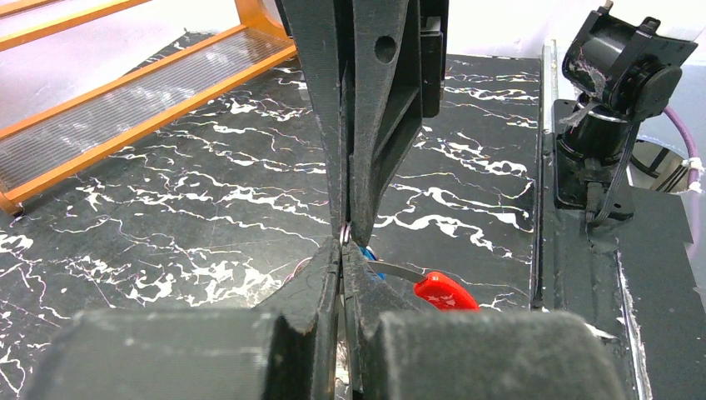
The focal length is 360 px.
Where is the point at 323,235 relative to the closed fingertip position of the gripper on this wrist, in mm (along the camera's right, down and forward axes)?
(-21, 14, 216)

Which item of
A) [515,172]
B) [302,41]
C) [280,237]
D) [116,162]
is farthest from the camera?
[116,162]

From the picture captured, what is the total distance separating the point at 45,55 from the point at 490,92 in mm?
690

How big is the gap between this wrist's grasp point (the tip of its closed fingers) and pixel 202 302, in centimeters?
22.7

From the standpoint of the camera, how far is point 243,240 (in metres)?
0.369

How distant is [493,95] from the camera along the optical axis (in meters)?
0.515

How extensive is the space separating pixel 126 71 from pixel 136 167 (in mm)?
322

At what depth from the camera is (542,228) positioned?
13.84 inches

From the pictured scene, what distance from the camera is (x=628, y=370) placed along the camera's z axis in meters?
0.261

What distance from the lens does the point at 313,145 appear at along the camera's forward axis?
46.7 centimetres

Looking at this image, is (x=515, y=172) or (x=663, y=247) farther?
(x=515, y=172)

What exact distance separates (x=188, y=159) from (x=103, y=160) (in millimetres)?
123

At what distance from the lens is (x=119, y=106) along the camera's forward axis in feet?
1.851

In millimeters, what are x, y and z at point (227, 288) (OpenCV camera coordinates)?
(-110, 79, 332)

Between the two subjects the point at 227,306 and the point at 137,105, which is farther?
the point at 137,105

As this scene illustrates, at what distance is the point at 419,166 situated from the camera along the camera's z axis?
1.392 feet

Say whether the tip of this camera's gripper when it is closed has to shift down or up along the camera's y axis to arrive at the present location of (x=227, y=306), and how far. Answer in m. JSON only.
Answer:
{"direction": "down", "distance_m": 0.073}

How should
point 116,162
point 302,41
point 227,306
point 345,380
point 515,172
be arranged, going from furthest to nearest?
point 116,162, point 515,172, point 227,306, point 345,380, point 302,41

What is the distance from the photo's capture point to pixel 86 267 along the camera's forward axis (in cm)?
36.0

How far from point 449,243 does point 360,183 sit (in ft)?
0.744

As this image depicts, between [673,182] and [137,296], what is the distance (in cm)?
55.9

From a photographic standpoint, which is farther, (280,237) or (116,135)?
(116,135)

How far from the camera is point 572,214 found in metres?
0.361

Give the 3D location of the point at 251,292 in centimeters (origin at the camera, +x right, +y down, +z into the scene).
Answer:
(-8.6, 8.1, 32.7)

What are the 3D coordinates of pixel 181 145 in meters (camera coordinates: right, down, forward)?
(-0.225, -0.079, 0.490)

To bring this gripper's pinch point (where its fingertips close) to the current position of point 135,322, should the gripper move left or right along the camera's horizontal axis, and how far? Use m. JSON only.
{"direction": "left", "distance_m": 0.017}

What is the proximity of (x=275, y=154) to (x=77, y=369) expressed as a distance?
1.453ft
